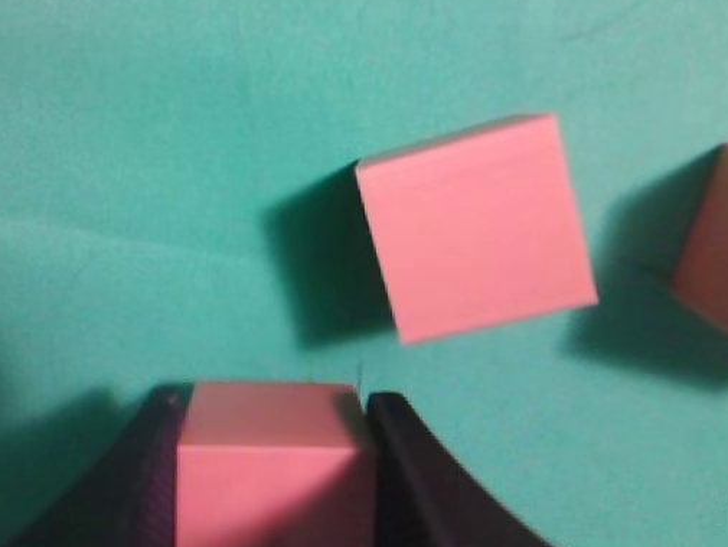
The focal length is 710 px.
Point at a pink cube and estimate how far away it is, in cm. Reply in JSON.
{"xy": [277, 456], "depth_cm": 10.7}
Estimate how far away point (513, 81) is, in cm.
13.2
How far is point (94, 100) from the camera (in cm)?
14.6
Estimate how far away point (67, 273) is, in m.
0.155
